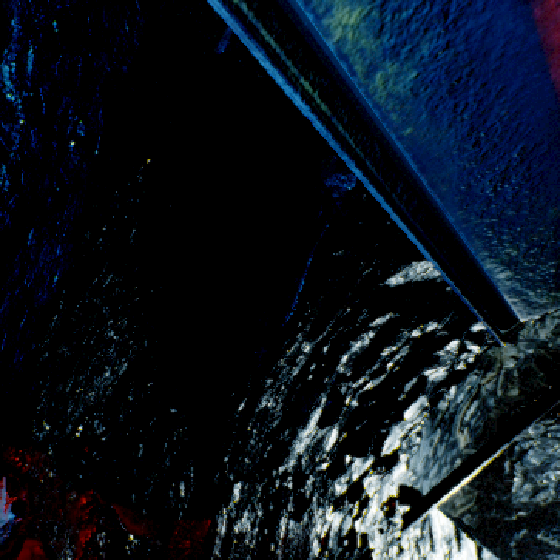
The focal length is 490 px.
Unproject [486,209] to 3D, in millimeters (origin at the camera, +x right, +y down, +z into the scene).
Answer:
(541, -175, 1380)

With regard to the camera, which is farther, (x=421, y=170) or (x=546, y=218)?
(x=546, y=218)

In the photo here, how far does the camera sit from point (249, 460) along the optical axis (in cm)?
298

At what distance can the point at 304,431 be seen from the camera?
327 centimetres

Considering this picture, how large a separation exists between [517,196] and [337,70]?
0.63m

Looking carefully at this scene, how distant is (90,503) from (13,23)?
1815 mm

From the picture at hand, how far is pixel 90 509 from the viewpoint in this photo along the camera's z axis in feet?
6.66

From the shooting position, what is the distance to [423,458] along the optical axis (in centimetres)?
941

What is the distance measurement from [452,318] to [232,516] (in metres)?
2.24

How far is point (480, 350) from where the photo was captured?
182 inches

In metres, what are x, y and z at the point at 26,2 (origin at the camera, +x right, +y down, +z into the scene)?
(-0.71, -0.77, 1.44)

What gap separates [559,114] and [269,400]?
2212mm

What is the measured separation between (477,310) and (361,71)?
1.04m

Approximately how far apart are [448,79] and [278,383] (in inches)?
88.1

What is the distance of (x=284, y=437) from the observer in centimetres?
314

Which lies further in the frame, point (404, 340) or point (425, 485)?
point (425, 485)

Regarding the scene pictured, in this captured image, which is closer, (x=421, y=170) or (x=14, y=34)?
(x=421, y=170)

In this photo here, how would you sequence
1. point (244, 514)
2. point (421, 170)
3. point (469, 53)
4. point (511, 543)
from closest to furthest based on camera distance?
point (469, 53) < point (421, 170) < point (244, 514) < point (511, 543)

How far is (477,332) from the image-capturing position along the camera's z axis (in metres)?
4.29

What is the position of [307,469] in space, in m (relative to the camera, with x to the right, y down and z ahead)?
(0.21, 1.44, 3.58)

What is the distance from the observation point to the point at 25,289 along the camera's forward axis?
1.51 metres

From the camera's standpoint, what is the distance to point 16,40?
144 centimetres

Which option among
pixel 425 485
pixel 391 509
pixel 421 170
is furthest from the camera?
pixel 425 485
